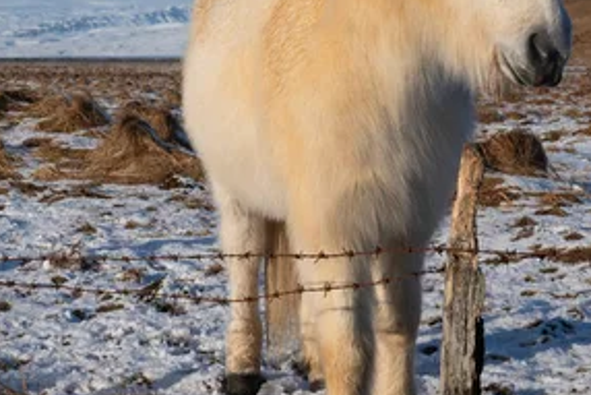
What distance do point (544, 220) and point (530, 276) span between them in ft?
6.25

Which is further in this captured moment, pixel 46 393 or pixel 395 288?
pixel 46 393

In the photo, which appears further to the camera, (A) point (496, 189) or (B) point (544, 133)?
(B) point (544, 133)

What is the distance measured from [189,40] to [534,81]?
324cm

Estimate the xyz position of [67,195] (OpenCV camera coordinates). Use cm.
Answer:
(-270, -4, 948)

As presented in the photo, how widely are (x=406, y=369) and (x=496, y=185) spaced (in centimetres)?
622

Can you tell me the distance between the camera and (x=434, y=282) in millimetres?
6439

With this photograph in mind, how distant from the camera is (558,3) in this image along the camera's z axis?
9.45 feet

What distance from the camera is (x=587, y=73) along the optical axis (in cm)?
3526

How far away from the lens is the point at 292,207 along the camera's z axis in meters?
3.51

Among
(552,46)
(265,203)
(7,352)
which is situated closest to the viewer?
(552,46)

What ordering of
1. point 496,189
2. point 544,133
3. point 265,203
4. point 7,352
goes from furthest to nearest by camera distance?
1. point 544,133
2. point 496,189
3. point 7,352
4. point 265,203

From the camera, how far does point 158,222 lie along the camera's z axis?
8.52m

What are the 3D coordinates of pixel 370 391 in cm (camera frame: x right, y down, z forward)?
(34, 86, 361)

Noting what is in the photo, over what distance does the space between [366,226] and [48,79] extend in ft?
120

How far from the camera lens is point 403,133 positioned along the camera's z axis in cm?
331

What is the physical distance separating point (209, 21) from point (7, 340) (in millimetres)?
2456

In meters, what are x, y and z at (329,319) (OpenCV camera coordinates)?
(0.15, 0.52, 3.46)

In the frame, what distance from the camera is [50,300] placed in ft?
19.9

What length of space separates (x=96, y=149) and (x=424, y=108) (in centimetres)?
910

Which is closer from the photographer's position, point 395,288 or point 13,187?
point 395,288

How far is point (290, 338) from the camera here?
194 inches

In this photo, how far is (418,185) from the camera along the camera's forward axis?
3.47 m
